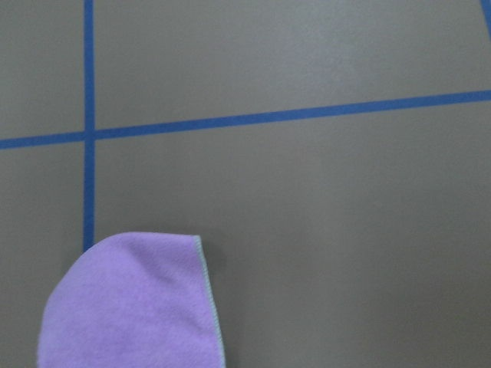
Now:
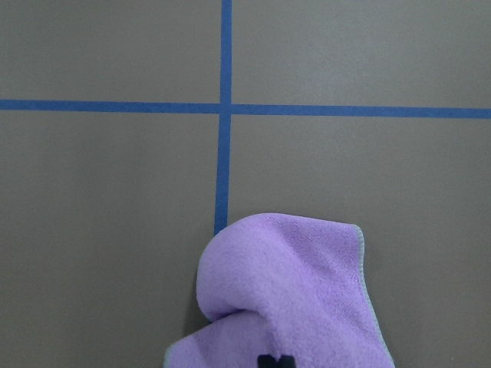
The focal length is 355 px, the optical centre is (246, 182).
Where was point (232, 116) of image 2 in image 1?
[97, 141]
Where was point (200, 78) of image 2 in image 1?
[67, 107]
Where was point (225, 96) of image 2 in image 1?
[89, 122]
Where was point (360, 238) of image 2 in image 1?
[199, 250]
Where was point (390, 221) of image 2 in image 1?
[240, 228]
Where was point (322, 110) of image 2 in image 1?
[180, 126]
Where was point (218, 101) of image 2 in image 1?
[82, 128]
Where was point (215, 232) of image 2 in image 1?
[84, 254]
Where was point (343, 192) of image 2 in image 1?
[198, 204]
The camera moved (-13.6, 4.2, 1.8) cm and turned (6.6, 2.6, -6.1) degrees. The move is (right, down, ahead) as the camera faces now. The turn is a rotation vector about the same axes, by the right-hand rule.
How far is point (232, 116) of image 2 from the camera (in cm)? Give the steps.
Match in image 1: (97, 141)
Lens distortion: small
With the camera's turn undone = (97, 141) rotated by (-6.6, -2.6, 6.1) degrees = (82, 165)
Shift in x = 82 - 232 = -150 px
Pixels from centre = 82 - 246 = -164 px
Depth = (focal length * move right - pixels from centre * move ahead) / shift = (355 * (-13.6) - (-164) * 1.8) / (-150) = (-4828 - (-295.2)) / (-150) = -4532.8 / (-150) = 30.2 cm
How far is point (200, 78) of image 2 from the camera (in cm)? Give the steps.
Match in image 1: (67, 107)
Lens distortion: small
With the camera's turn undone = (67, 107) rotated by (-6.6, -2.6, 6.1) degrees = (57, 128)
Shift in x = 57 - 200 = -143 px
Pixels from centre = 57 - 246 = -189 px
Depth = (focal length * move right - pixels from centre * move ahead) / shift = (355 * (-13.6) - (-189) * 1.8) / (-143) = (-4828 - (-340.2)) / (-143) = -4487.8 / (-143) = 31.4 cm
